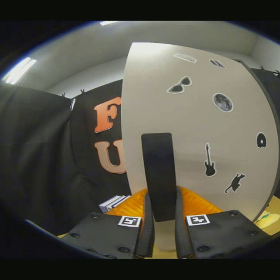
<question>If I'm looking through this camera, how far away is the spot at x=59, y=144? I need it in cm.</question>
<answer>~102.5 cm</answer>
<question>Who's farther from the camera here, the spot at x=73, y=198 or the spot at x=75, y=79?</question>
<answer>The spot at x=75, y=79</answer>
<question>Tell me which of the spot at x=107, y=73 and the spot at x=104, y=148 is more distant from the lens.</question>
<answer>The spot at x=107, y=73</answer>
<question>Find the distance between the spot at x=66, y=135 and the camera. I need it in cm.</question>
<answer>~109.1 cm</answer>
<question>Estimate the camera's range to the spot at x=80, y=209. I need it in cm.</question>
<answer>~96.5 cm</answer>
